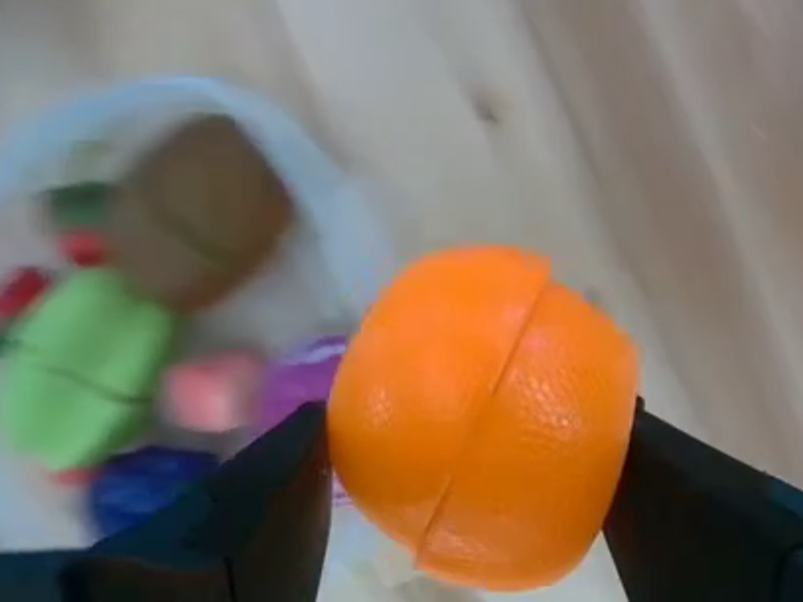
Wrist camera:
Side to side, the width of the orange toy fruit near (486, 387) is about 4 cm.
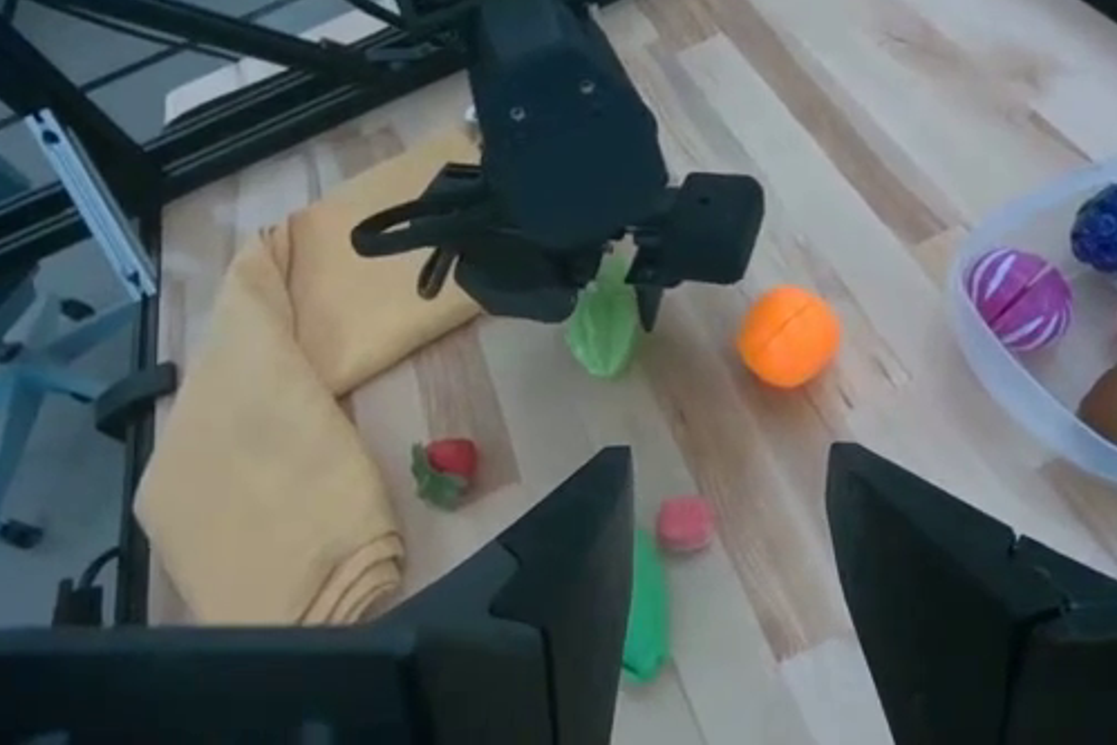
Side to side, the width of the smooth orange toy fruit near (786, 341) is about 5 cm.
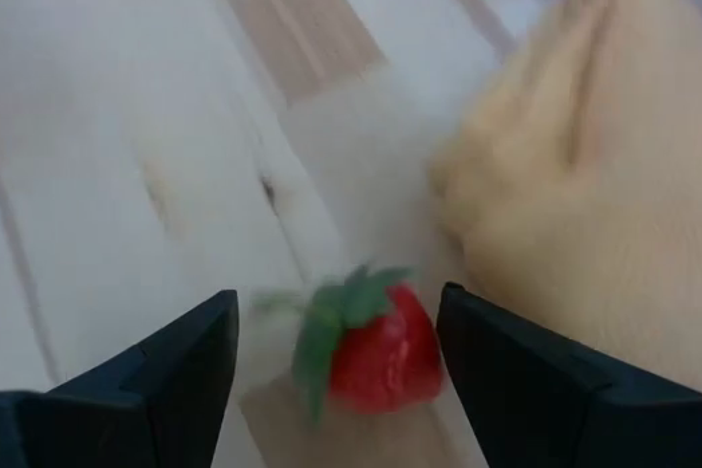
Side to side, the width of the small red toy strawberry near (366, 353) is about 4 cm.
